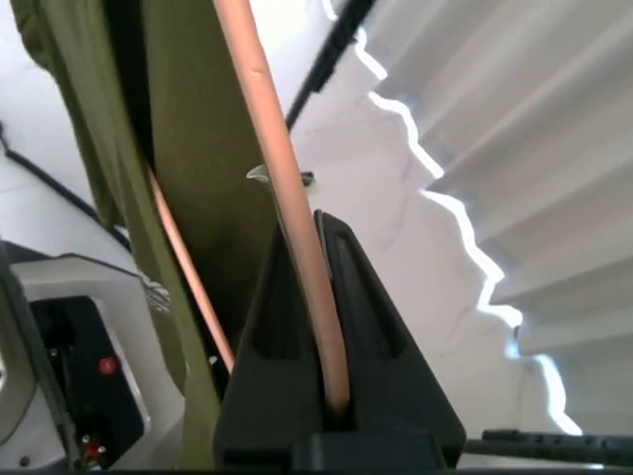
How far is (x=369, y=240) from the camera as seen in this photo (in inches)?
52.91

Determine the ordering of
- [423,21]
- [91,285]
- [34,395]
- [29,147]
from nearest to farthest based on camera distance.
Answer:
[34,395]
[91,285]
[29,147]
[423,21]

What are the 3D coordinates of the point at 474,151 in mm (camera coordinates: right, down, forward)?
(479, -267, 1365)

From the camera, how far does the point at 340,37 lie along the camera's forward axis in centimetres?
73.7

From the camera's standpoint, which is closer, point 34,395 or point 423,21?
point 34,395

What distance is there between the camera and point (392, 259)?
1347 millimetres

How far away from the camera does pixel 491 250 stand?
144.1 cm

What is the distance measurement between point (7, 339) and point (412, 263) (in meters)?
1.207

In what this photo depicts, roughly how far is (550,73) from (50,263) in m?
1.250

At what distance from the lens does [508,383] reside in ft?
4.403

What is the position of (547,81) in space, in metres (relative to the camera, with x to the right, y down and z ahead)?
(0.592, -0.404, 1.157)

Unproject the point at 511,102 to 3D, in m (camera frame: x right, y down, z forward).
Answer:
(0.544, -0.382, 1.258)

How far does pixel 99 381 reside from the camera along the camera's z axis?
692mm

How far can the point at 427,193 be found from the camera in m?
1.499

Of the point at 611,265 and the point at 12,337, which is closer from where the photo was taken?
the point at 12,337

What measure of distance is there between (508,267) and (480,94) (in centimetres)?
54.2

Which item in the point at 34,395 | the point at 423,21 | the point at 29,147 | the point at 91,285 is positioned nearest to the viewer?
the point at 34,395

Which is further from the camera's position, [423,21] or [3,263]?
[423,21]

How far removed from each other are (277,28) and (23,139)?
939mm

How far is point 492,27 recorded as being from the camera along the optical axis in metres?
1.243

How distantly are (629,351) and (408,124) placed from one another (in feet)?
3.082

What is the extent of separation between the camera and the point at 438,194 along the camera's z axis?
4.932 ft

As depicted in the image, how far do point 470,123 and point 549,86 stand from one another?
26.2 centimetres
